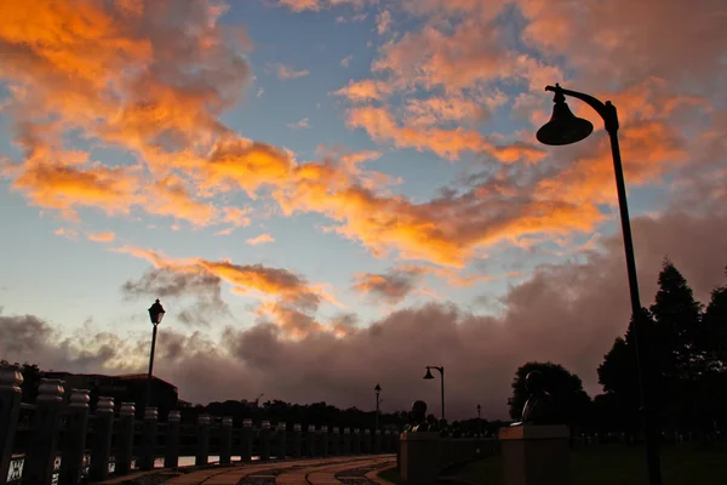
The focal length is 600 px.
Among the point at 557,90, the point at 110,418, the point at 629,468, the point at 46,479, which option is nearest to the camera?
the point at 557,90

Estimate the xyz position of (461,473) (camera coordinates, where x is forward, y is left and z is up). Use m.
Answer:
(20.92, -3.40, -8.05)

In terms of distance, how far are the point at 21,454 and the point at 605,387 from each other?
235ft

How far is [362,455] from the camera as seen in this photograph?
1959 inches

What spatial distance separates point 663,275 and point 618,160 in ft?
190

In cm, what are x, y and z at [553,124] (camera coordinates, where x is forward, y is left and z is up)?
(826, -261, 163)

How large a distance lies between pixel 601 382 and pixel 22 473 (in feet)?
236

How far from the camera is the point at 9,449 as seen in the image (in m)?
9.23

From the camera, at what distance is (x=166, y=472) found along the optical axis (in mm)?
19625

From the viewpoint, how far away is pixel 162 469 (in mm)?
20719

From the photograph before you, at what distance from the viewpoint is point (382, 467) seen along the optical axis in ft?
90.4

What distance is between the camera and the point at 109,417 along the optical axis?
1555 centimetres

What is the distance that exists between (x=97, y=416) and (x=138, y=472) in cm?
442

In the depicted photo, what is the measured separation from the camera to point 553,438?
8875 millimetres

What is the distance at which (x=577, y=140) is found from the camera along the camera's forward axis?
331 inches

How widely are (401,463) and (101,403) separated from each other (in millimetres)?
8687

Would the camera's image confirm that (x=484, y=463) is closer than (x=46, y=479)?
No

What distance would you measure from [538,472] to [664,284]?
187ft

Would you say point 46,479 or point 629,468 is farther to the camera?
point 629,468

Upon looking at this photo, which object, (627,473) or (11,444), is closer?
(11,444)

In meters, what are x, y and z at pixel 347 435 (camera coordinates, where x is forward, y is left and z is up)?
(49.75, 1.36, -16.03)

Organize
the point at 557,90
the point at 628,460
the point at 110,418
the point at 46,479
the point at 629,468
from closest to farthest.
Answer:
the point at 557,90
the point at 46,479
the point at 110,418
the point at 629,468
the point at 628,460

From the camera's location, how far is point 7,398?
9234mm
